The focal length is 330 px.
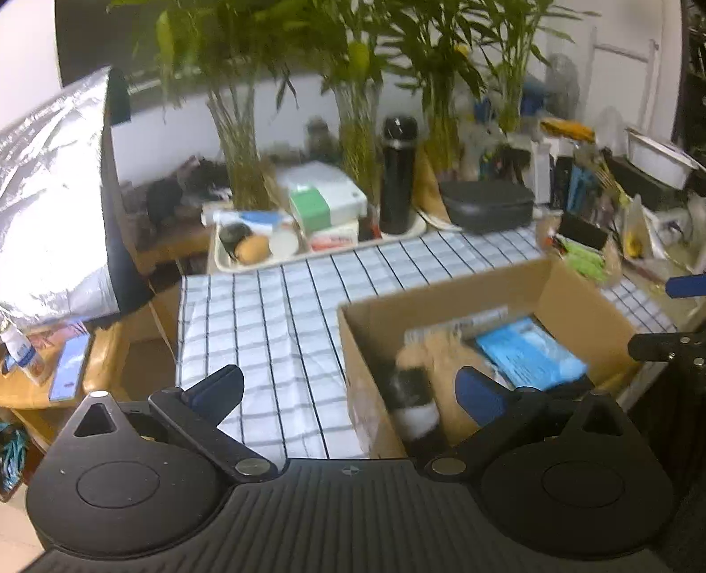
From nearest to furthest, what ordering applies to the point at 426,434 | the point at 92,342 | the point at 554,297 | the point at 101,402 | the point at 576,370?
the point at 101,402 → the point at 426,434 → the point at 576,370 → the point at 554,297 → the point at 92,342

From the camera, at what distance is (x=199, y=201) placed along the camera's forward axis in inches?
32.49

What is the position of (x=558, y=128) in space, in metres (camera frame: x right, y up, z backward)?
(0.615, 0.476, -0.761)

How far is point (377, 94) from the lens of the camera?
600mm

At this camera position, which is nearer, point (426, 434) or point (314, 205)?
point (426, 434)

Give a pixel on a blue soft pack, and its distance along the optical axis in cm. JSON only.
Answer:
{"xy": [530, 352], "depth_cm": 30.9}

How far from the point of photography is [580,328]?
0.984 feet

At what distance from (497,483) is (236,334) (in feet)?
1.541

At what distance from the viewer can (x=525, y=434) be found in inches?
2.81

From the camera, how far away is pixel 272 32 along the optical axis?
0.434 meters

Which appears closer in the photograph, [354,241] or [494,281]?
[494,281]

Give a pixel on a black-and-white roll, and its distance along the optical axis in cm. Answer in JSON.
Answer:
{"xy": [412, 397], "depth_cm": 24.4}

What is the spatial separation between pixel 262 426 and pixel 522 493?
36.5 centimetres

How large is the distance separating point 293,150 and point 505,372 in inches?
39.58

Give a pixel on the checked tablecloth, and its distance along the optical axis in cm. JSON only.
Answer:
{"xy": [273, 317], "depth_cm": 49.8}

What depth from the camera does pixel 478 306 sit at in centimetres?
32.4

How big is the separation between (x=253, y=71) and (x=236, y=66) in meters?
0.039

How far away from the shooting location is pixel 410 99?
3.538 ft

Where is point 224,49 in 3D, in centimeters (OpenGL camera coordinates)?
(-23.3, 43.5, -45.4)

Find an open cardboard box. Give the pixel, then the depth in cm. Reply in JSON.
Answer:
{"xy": [441, 294], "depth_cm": 30.3}

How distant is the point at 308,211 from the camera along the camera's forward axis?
0.588 m
